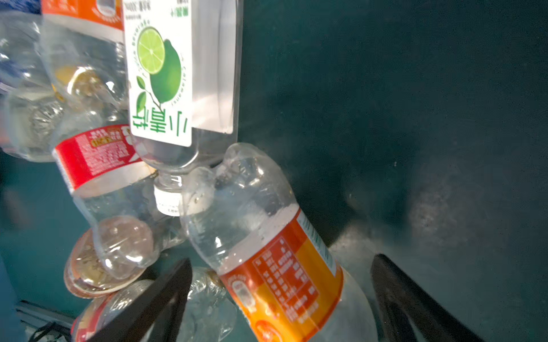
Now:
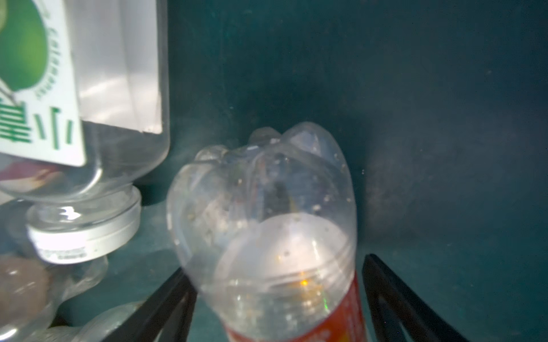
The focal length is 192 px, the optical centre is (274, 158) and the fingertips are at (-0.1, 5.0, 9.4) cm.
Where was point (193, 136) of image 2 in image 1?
[253, 135]
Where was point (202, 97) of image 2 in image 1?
[261, 106]
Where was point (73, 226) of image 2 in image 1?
[177, 189]
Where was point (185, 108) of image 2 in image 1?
[249, 115]
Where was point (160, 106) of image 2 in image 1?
[233, 114]
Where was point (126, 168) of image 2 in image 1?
[208, 157]
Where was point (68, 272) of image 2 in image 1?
[168, 229]
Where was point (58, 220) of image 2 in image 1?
[171, 183]
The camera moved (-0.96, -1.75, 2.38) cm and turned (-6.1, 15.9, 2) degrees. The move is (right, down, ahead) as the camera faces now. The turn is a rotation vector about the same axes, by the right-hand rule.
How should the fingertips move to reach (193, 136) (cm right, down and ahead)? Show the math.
Same point in image 1: (253, 135)
Lens distortion: small
Corrected for the turn = (253, 135) rotated by (6.1, -15.9, -2) degrees = (194, 113)
Parallax in y = 113 − 136 = -23 px
Pixels from centre = 113 − 158 = -45 px
Depth = (focal length × move down − pixels from centre × move ahead) / parallax = (192 × (-1.75) − (-45) × 2.38) / (-23) = (-336 − (-107.1)) / (-23) = -228.9 / (-23) = 10.0 cm
Right of the camera = (x − centre x) × depth / focal length = (193 − 274) × 10.0 / 192 = -4.2 cm
Down from the camera = (y − centre y) × depth / focal length = (136 − 158) × 10.0 / 192 = -1.1 cm
Offset = (right, down, depth) − fingertips = (-4.2, -1.1, 10.0) − (-0.1, 5.0, 9.4) = (-4.1, -6.1, 0.6) cm
Between the fingers? no
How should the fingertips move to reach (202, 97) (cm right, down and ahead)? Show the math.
Same point in image 1: (261, 106)
Lens distortion: small
Corrected for the turn = (261, 106) rotated by (6.1, -15.9, -2) degrees = (201, 81)
Parallax in y = 81 − 97 = -16 px
Pixels from centre = 81 − 158 = -77 px
Depth = (focal length × move down − pixels from centre × move ahead) / parallax = (192 × (-1.75) − (-77) × 2.38) / (-16) = (-336 − (-183.26)) / (-16) = -152.74 / (-16) = 9.5 cm
Right of the camera = (x − centre x) × depth / focal length = (202 − 274) × 9.5 / 192 = -3.6 cm
Down from the camera = (y − centre y) × depth / focal length = (97 − 158) × 9.5 / 192 = -3.0 cm
Offset = (right, down, depth) − fingertips = (-3.6, -3.0, 9.5) − (-0.1, 5.0, 9.4) = (-3.5, -8.0, 0.1) cm
Between the fingers? no
